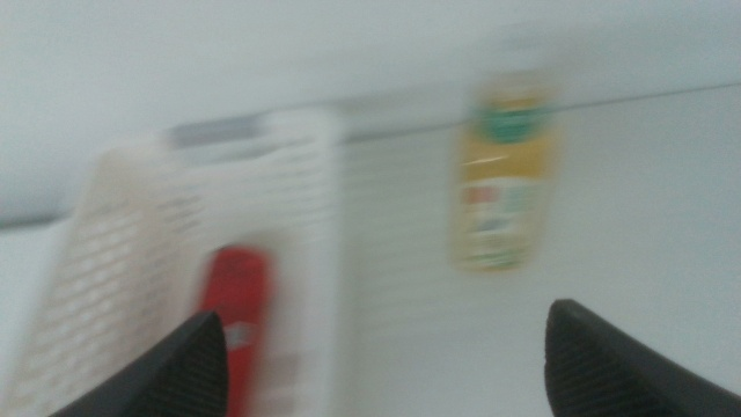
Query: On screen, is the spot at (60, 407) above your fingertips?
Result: No.
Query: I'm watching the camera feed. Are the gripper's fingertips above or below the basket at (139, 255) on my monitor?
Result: The gripper's fingertips appear below the basket at (139, 255) in the photo.
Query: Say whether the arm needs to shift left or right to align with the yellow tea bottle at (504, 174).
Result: right
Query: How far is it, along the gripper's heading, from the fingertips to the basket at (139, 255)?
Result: Approximately 25.9 cm.
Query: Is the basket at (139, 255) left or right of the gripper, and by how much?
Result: 17.8 cm to the left, roughly.
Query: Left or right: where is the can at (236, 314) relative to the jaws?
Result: Easy: left.
